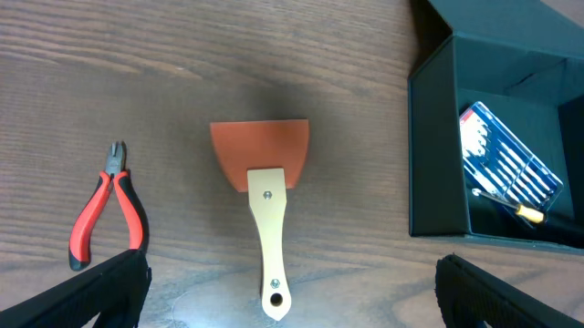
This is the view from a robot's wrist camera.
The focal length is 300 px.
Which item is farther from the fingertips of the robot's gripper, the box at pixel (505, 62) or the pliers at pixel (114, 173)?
the box

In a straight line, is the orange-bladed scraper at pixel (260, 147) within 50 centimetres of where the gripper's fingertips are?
yes

